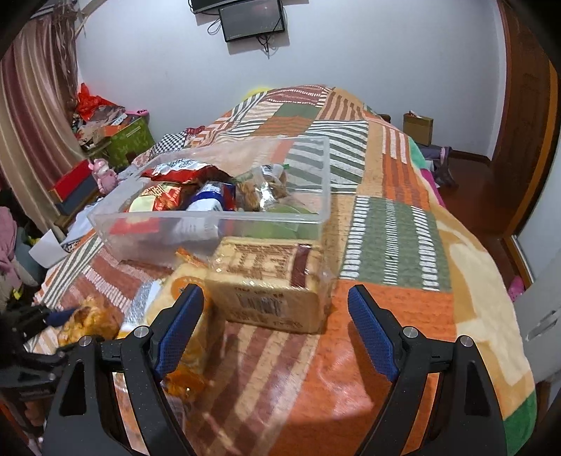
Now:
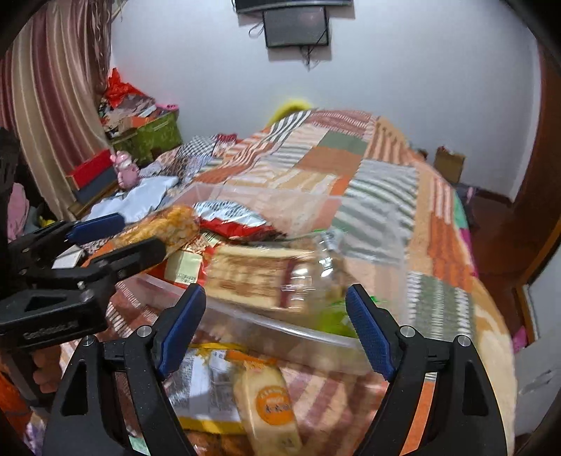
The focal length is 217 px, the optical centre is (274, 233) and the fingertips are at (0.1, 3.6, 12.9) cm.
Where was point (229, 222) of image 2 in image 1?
[181, 170]
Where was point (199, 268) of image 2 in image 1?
[153, 205]
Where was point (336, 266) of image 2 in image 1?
[277, 192]
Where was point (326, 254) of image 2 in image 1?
[263, 180]
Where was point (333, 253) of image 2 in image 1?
[270, 179]
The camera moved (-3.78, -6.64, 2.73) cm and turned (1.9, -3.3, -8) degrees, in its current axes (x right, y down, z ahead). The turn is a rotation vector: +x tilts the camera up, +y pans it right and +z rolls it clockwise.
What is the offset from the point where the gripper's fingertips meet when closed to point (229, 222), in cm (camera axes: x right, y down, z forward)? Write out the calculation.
Same point in image 1: (181, 170)
Lens distortion: too large to triangulate
Estimated depth ~ 20.5 cm
Right of the camera = (x - centre x) * depth / focal length = (229 - 274) * 20.5 / 217 = -4.3 cm
Down from the camera = (y - centre y) * depth / focal length = (222 - 233) * 20.5 / 217 = -1.0 cm
Offset = (right, down, depth) - fingertips = (-4.3, -1.0, 20.5) - (0.1, 3.6, 12.9) = (-4.4, -4.6, 7.6) cm
Would closing now pinch that exact spot? no
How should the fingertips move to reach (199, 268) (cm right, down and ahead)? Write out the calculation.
Same point in image 1: (153, 205)
Lens distortion: too large to triangulate
Estimated depth ~ 17.9 cm
Right of the camera ~ -6.5 cm
Down from the camera ~ 3.0 cm
Offset = (right, down, depth) - fingertips = (-6.5, 3.0, 17.9) - (0.1, 3.6, 12.9) = (-6.6, -0.6, 5.0) cm
Would closing now pinch that exact spot? no
